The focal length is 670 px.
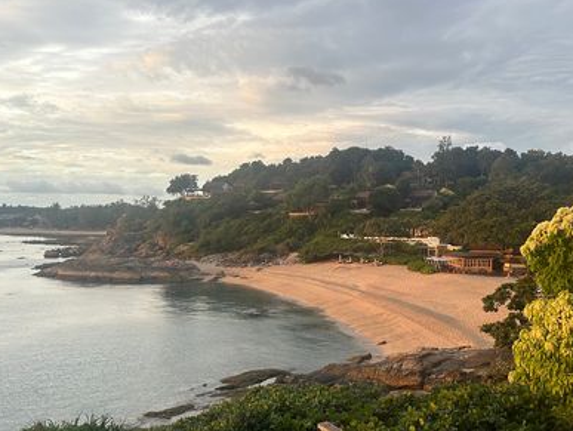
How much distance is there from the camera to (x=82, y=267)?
221ft

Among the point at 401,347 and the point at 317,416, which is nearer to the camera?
the point at 317,416

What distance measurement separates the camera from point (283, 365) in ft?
91.6

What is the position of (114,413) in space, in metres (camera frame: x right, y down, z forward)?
(-5.30, 6.17, 21.31)

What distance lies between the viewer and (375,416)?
10891mm

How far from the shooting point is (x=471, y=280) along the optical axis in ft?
149

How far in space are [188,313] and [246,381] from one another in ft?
59.3

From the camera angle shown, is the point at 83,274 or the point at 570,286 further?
the point at 83,274

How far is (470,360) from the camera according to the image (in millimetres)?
22842

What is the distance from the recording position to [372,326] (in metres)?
36.9

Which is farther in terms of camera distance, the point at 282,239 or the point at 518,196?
the point at 282,239

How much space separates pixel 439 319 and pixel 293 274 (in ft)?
83.4

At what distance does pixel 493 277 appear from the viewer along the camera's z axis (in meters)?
47.3

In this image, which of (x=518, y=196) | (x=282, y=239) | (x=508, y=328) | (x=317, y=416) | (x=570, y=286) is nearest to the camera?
(x=317, y=416)

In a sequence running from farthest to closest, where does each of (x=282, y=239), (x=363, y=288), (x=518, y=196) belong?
(x=282, y=239)
(x=518, y=196)
(x=363, y=288)

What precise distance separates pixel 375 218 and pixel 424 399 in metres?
65.0

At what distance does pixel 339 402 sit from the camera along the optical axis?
11.7 meters

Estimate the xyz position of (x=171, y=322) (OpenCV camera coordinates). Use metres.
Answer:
(-6.52, 6.08, 38.84)

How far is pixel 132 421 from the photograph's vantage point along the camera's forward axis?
806 inches

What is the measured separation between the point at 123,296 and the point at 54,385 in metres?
27.0

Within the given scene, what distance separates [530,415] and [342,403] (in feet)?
10.5

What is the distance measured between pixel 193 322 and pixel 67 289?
21422mm

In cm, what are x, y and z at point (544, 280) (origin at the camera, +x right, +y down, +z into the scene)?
(533, 135, 1350)
